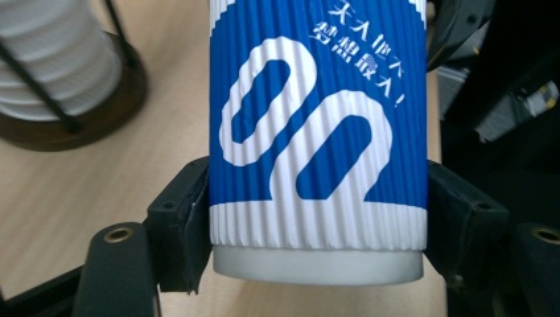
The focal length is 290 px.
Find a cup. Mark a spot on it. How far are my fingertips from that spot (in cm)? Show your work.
Where the fingertips would meet: at (304, 177), depth ≈ 11.4 cm
Cup: at (316, 132), depth ≈ 5.9 cm
Ahead = object depth − fingertip depth = 5.9 − 11.4 = -5.5 cm
Right of the fingertips ≈ -0.2 cm
Down from the fingertips ≈ -1.3 cm
Straight-line distance = √(ahead² + right² + down²) = √((-5.5)² + (-0.2)² + (-1.3)²) = 5.7 cm
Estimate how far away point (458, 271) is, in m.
0.068
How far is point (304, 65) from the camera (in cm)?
6.0
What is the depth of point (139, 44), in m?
0.239
